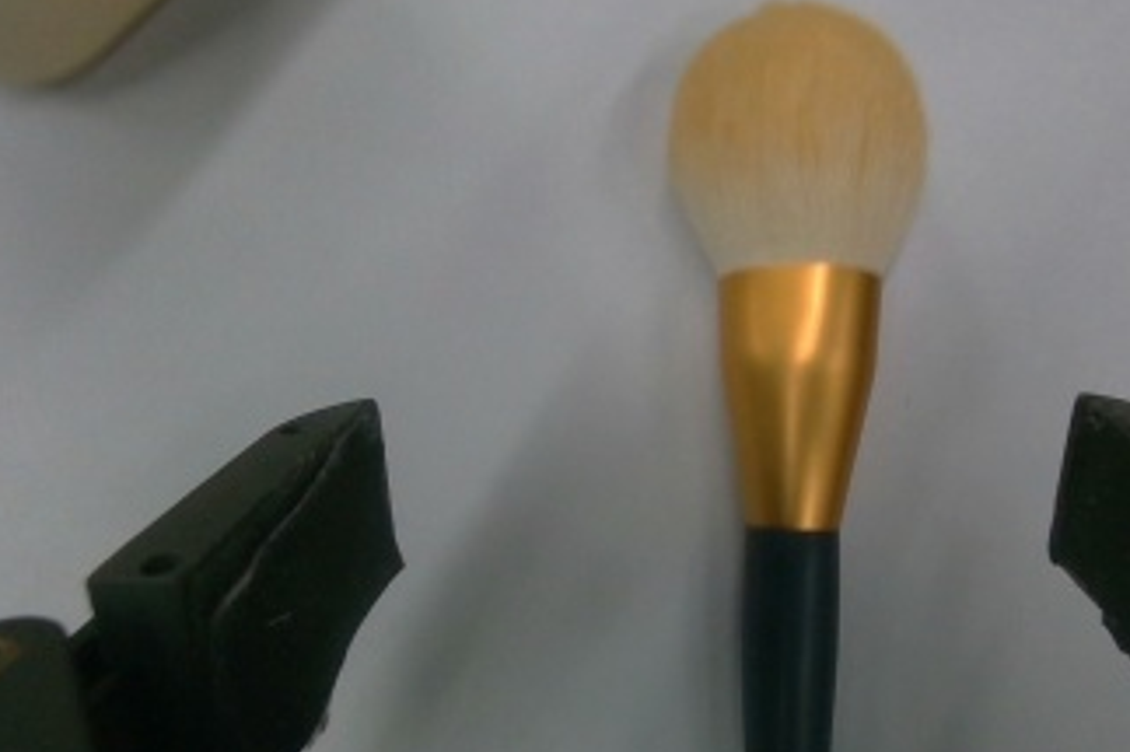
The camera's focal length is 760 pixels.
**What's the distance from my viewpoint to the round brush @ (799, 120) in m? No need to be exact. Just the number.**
0.13

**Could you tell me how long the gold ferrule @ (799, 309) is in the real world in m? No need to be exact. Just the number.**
0.04

